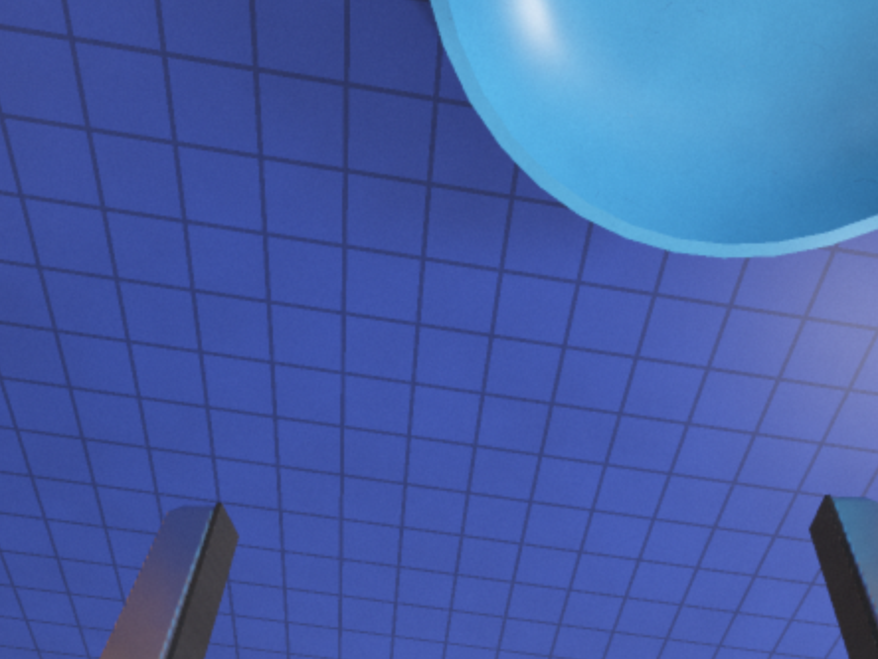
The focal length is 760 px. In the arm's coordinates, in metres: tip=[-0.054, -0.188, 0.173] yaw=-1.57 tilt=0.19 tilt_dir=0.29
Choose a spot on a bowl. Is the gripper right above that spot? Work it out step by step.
Bowl: at (752, 14)
Spot straight below the gripper: (540, 258)
Gap right in the image: about 0.041 m
Gap up in the image: about 0.055 m
Image right, in the arm's axes = (cos(yaw), sin(yaw)) = (cos(-1.57), sin(-1.57)) = (0.001, -1.000)
Image up, in the arm's axes = (-sin(yaw), cos(yaw)) = (1.000, 0.001)
Move = gap right * image right + gap up * image up = 0.041 * (0.001, -1.000) + 0.055 * (1.000, 0.001) = (0.055, -0.041) m
Target = tip + move = (-0.054, -0.188) + (0.055, -0.041) = (0.001, -0.229) m
Length of the move = sqrt(0.055^2 + (-0.041)^2) = 0.069 m
Lined up (within 0.02 m)? 0.069 >= 0.02, so no
